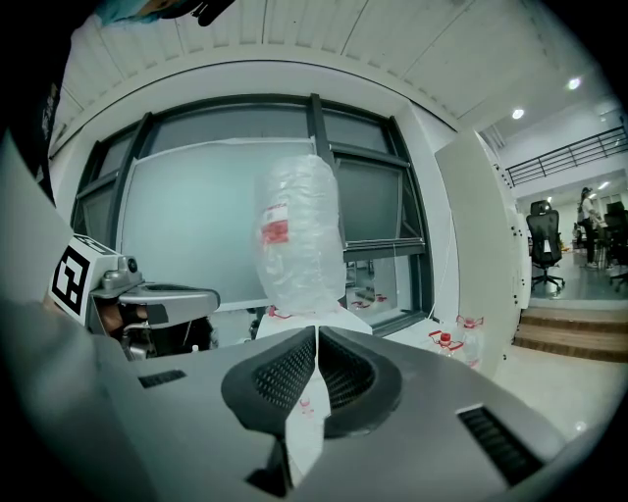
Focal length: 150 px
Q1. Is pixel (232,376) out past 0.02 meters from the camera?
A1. Yes.

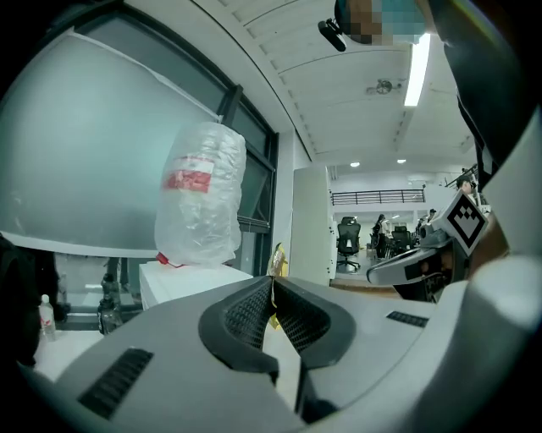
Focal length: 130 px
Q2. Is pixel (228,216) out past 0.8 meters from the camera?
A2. No.

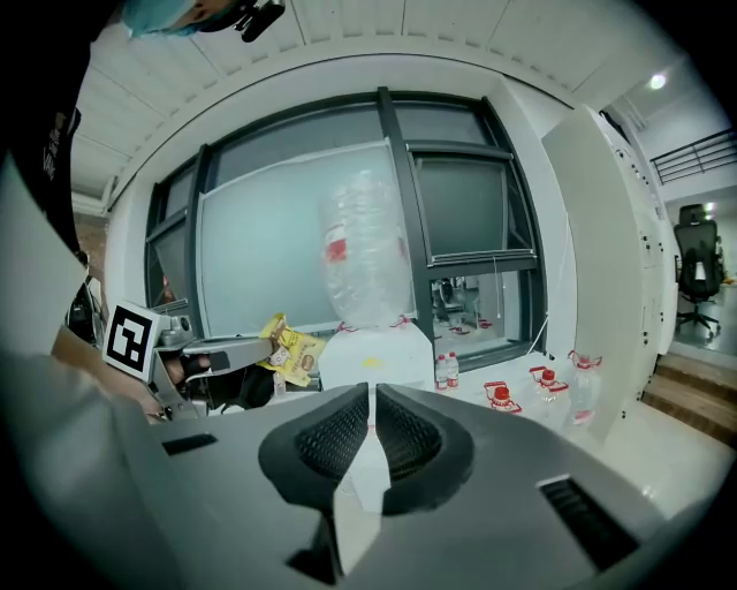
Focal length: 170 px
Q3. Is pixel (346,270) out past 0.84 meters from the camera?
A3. No.

